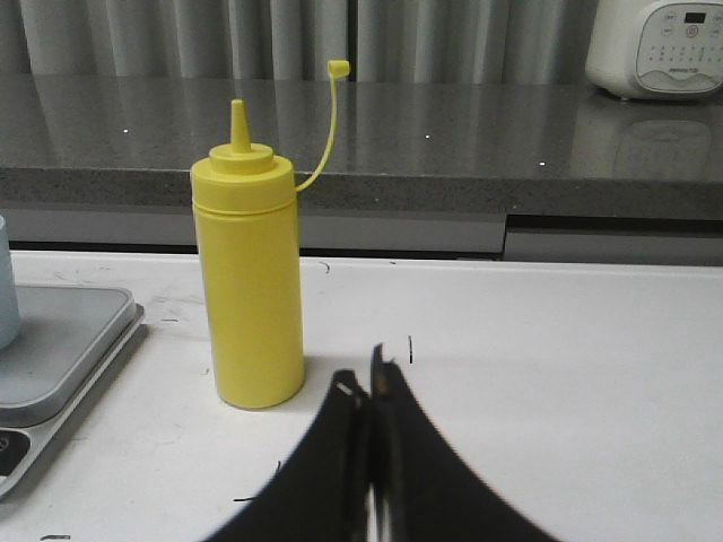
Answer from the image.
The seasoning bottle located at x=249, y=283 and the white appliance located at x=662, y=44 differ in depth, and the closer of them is the seasoning bottle.
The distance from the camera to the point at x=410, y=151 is 64 cm.
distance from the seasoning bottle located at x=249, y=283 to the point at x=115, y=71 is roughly 100 cm
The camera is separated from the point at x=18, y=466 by 31 cm.
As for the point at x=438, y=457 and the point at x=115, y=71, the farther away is the point at x=115, y=71.
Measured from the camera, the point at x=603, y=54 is 93 cm away.
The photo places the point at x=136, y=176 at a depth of 56 cm.
